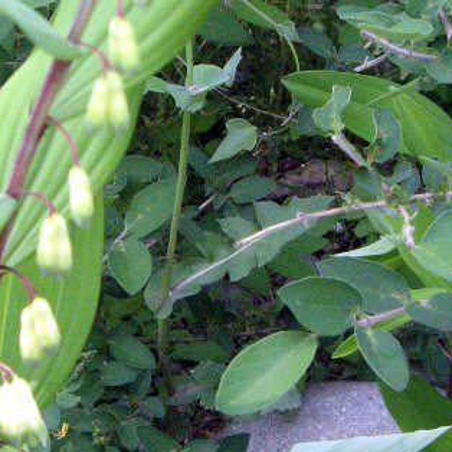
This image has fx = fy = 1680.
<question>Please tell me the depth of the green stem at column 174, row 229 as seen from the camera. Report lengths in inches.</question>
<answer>~36.4 in</answer>
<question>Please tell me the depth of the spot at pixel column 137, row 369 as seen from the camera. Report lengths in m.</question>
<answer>~0.952 m</answer>
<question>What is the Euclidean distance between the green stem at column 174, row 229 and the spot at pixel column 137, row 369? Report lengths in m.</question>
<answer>~0.086 m</answer>
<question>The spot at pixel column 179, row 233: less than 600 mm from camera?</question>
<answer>no</answer>
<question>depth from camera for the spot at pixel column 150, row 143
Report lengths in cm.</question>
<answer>~108.0 cm</answer>
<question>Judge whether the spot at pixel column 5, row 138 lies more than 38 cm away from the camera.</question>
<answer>yes</answer>
